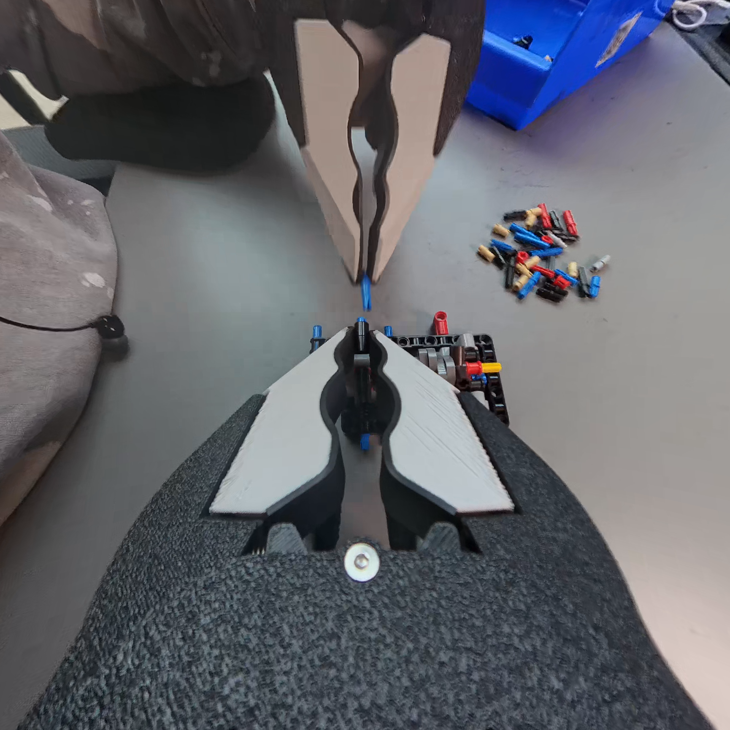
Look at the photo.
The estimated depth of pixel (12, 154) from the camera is 17.9cm.
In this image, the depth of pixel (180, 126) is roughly 23.8cm.
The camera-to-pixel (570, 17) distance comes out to 35.5cm.
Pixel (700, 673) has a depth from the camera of 13.2cm.
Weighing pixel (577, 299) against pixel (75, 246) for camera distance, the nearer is pixel (75, 246).
